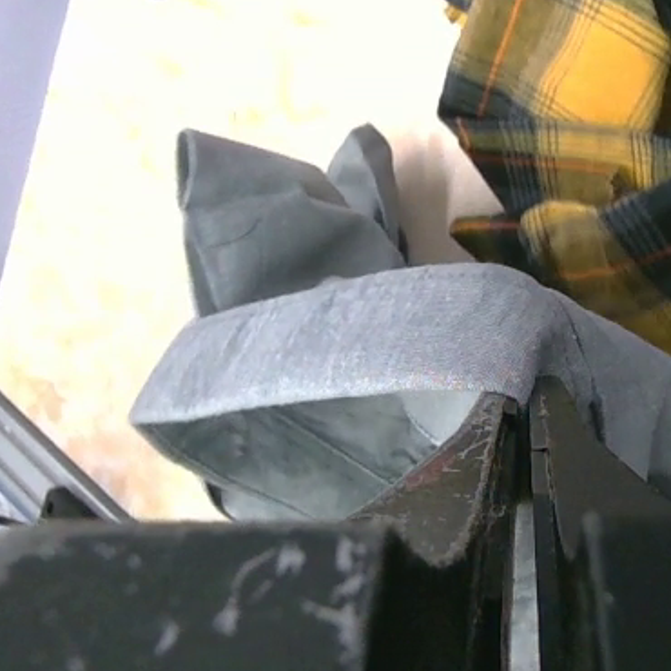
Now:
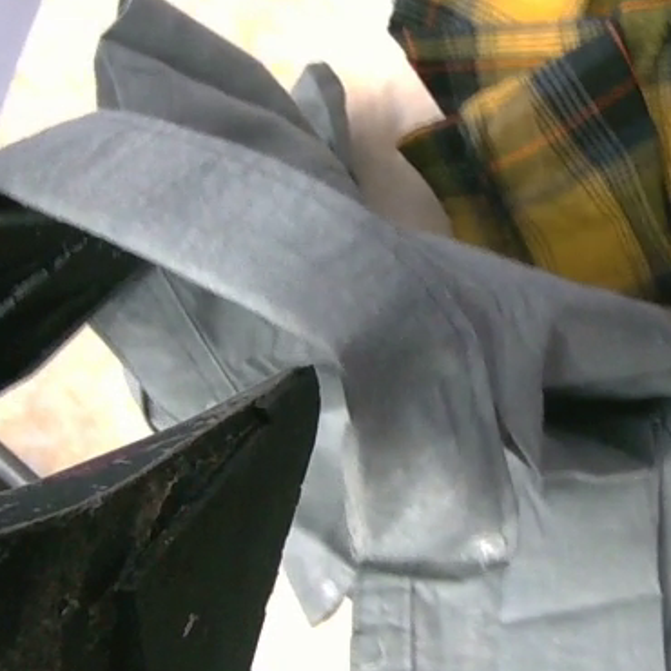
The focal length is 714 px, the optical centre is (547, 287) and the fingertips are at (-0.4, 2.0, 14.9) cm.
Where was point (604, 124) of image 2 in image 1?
out of view
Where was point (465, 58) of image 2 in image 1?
[523, 153]
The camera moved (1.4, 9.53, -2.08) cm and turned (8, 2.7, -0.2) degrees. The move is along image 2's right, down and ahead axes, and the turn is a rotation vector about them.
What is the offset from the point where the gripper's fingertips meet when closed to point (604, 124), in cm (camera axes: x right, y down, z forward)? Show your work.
Match in image 1: out of view, so can't triangulate
Estimated depth ~ 29.1 cm
Right of the camera = (x - centre x) * depth / focal length = (604 - 547) * 29.1 / 714 = 2.3 cm
Down from the camera = (y - centre y) * depth / focal length = (124 - 287) * 29.1 / 714 = -6.6 cm
Offset = (right, down, depth) - fingertips = (2.3, -6.6, 29.1) - (-0.4, 2.0, 14.9) = (2.7, -8.6, 14.2) cm
Between the fingers? no
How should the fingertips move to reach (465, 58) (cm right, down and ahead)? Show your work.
Match in image 1: (523, 153)
Lens distortion: small
With the camera's turn undone = (523, 153) rotated by (-8, -2.7, 0.2) degrees = (490, 254)
Shift in y = 254 - 58 = 196 px
Pixels from centre = 254 - 287 = -33 px
Depth = (focal length * move down - pixels from centre * move ahead) / shift = (714 * 9.53 - (-33) * (-2.08)) / 196 = (6804.42 - 68.64) / 196 = 6735.78 / 196 = 34.4 cm
Right of the camera = (x - centre x) * depth / focal length = (465 - 547) * 34.4 / 714 = -4.0 cm
Down from the camera = (y - centre y) * depth / focal length = (58 - 287) * 34.4 / 714 = -11.0 cm
Offset = (right, down, depth) - fingertips = (-4.0, -11.0, 34.4) - (-0.4, 2.0, 14.9) = (-3.6, -13.0, 19.5) cm
Between the fingers? no
